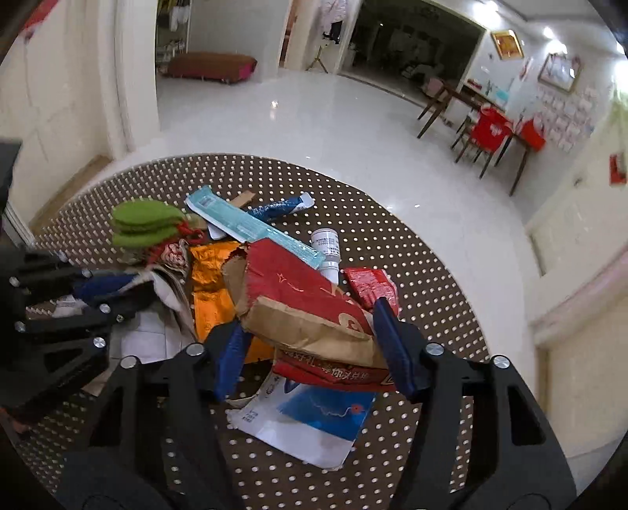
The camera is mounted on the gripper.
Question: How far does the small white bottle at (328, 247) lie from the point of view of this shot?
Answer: 198 mm

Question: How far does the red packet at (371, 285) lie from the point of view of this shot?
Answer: 194 mm

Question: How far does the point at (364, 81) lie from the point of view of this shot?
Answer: 3505 mm

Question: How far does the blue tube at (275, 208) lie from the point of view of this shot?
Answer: 224 mm

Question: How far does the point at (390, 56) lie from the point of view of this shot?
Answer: 3861 mm

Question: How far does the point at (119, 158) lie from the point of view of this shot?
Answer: 1188 mm

